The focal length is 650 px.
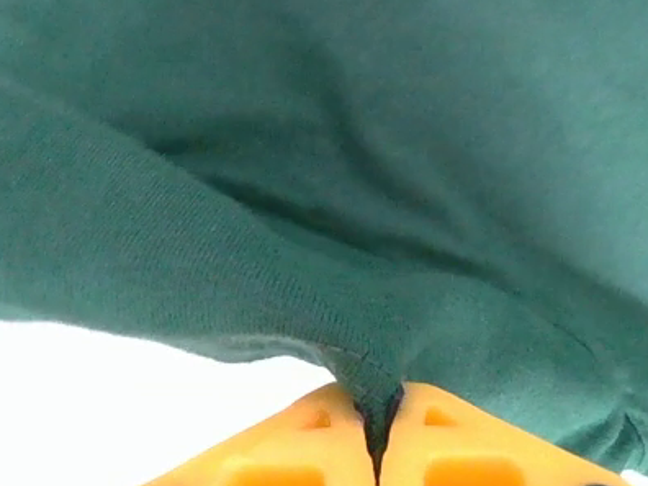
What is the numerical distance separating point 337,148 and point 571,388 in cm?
10.9

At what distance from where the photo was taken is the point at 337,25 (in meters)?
0.205

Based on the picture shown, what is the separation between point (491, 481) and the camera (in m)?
0.074

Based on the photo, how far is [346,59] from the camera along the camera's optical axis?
0.207 m

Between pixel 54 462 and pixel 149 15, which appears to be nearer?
pixel 149 15

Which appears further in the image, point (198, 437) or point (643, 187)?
point (198, 437)

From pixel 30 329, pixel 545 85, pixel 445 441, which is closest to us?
pixel 445 441

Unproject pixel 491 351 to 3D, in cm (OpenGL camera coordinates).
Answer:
(5.0, -3.2, -19.4)

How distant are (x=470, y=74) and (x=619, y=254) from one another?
8.0cm

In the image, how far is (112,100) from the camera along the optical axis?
216mm

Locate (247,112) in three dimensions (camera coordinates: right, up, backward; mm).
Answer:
(-25, 44, -213)

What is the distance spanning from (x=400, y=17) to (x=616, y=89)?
75 mm

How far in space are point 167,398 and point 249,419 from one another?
0.033 metres

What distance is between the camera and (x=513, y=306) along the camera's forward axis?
213 millimetres

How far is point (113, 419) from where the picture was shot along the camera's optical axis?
26.3cm

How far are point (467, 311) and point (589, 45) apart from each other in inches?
3.74

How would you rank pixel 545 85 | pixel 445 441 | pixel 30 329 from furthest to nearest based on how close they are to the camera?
1. pixel 30 329
2. pixel 545 85
3. pixel 445 441

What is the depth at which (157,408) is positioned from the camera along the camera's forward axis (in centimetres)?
25.9

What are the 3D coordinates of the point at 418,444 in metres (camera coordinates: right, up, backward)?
(0.011, -0.023, -0.075)

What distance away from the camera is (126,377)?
25.7 centimetres

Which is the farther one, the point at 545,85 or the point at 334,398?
the point at 545,85

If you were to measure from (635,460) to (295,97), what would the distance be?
0.576 feet

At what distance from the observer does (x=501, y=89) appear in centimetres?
20.4
